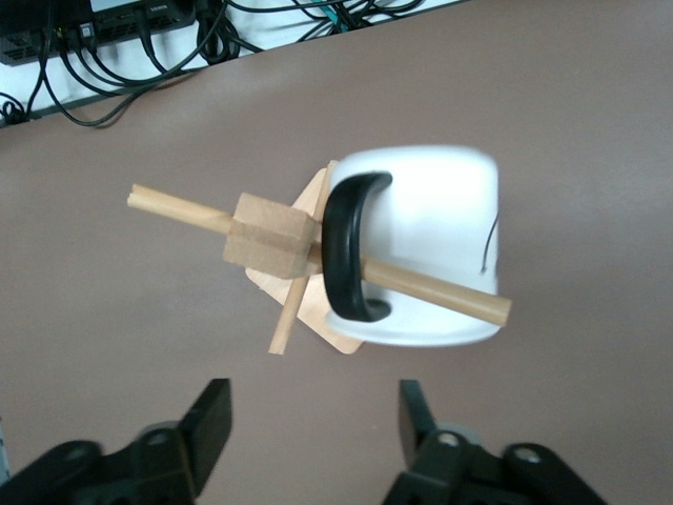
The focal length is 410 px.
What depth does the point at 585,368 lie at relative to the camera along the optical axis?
1.499 feet

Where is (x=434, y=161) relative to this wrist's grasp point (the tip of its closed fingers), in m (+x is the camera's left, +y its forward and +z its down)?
(-0.051, 0.012, -0.104)

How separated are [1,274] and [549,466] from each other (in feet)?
2.08

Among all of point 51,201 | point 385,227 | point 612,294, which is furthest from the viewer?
point 51,201

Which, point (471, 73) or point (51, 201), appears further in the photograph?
point (51, 201)

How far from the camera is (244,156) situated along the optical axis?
1.618 feet

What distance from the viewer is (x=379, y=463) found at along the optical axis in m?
0.47

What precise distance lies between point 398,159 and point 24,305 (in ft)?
1.79

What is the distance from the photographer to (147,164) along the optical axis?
0.50 meters

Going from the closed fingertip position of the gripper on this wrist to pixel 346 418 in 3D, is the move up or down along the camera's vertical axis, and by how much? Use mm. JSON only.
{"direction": "down", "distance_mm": 126}

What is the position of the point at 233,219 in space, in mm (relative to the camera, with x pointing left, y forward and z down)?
(37, 143, -13)

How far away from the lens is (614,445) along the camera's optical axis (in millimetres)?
452

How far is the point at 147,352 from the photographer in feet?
1.62

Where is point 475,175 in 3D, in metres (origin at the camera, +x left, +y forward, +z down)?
(-0.059, 0.178, -0.036)

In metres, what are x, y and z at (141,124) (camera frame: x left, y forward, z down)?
(0.247, 0.504, -0.165)

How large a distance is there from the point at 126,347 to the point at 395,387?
12.99 inches

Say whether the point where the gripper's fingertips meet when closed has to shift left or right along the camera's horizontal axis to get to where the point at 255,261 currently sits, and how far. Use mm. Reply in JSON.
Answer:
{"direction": "left", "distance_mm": 19}

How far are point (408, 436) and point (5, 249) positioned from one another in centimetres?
58.9

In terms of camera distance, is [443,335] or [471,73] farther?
[471,73]

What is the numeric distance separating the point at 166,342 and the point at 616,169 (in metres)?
0.57

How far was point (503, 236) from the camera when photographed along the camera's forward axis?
46.8 centimetres

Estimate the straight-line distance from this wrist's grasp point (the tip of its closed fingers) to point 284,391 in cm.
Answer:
33.6

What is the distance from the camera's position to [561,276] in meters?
0.46

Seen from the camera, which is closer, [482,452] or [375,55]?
[482,452]

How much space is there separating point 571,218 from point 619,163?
8.3 cm

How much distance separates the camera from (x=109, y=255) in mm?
502

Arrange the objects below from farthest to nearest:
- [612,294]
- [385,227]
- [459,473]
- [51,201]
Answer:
[51,201] > [612,294] > [385,227] > [459,473]
